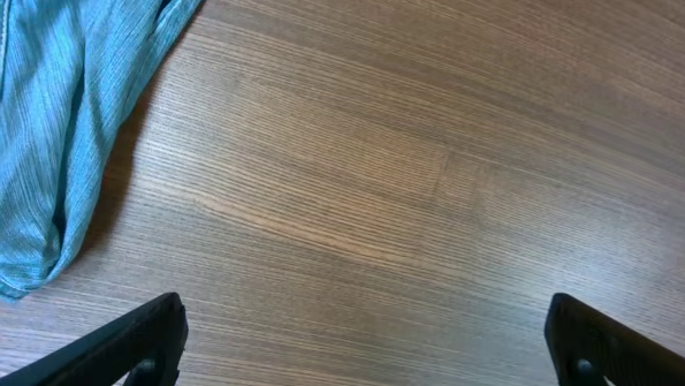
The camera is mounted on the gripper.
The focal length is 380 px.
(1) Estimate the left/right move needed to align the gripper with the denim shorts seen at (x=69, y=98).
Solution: 17.9 cm to the left
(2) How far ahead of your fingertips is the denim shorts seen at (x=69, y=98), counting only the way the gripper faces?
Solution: 14.9 cm
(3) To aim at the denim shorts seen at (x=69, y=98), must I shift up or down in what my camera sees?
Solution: Up
